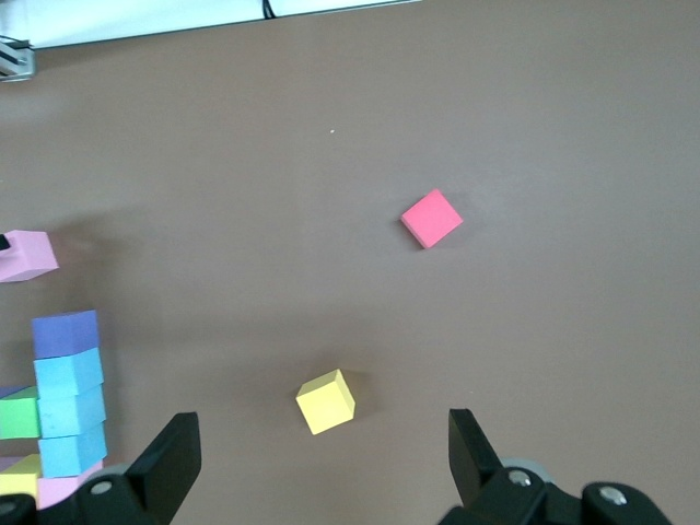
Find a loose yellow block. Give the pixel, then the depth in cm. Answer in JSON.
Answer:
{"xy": [327, 399], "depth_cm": 59.5}

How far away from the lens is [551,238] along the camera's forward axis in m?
0.62

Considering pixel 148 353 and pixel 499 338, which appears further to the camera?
pixel 148 353

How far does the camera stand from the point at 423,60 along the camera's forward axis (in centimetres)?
62.3

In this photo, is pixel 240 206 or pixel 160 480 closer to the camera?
pixel 160 480

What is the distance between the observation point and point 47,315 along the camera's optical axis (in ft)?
2.25

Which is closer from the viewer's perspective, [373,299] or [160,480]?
[160,480]

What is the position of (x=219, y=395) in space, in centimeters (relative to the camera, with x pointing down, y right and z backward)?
(20.8, -21.1, -66.7)

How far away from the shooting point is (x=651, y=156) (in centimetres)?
60.3

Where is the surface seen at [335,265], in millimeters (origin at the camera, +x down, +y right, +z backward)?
(2, -27, -645)

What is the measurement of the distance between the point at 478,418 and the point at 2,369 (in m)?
0.78

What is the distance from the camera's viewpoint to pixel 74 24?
2.173 feet

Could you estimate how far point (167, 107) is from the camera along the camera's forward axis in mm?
657

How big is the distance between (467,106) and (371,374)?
1.397 feet

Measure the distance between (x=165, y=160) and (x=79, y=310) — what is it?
0.28 m

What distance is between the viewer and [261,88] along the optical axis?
0.64 meters

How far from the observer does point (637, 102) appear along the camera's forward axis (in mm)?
601

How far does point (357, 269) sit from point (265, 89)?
30.9 cm
